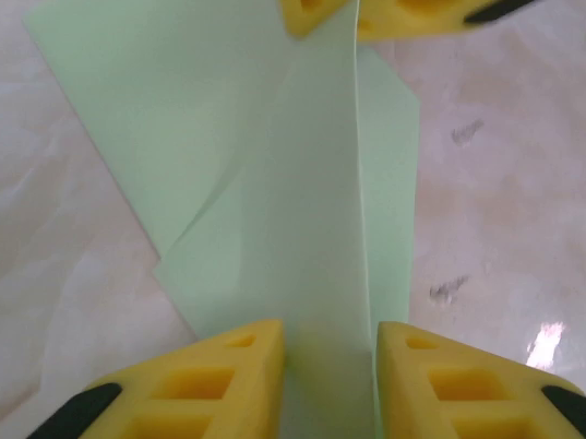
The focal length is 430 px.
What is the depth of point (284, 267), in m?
0.113
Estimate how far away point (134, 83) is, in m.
0.133
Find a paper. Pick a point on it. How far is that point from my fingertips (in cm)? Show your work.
Where the fingertips would meet: pixel (331, 341), depth ~ 9.4 cm
Paper: pixel (205, 83), depth ~ 13.5 cm
Forward = object depth - fingertip depth = 13.5 - 9.4 = 4.1 cm
Right of the fingertips ~ -3.9 cm
Down from the fingertips ~ -6.6 cm
Total distance = sqrt(forward**2 + right**2 + down**2) = sqrt(4.1**2 + (-3.9)**2 + (-6.6)**2) = 8.7 cm
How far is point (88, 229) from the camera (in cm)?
11.5
